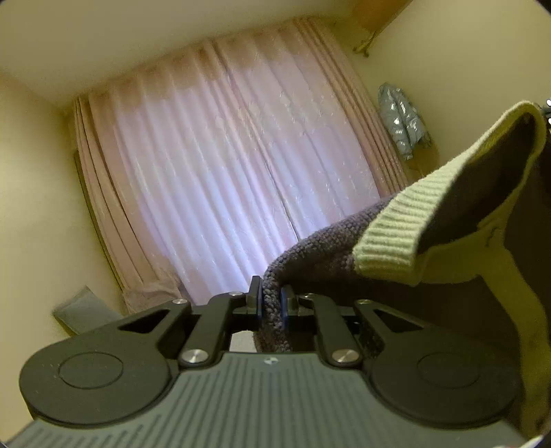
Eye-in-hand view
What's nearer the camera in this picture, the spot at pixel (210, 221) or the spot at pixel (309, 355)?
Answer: spot at pixel (309, 355)
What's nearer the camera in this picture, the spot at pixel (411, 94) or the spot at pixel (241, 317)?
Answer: spot at pixel (241, 317)
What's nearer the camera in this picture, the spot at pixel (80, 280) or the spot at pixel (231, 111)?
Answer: spot at pixel (80, 280)
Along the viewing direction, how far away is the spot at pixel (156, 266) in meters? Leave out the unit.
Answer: 1.60
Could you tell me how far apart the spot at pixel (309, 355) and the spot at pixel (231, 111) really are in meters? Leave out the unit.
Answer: 1.90
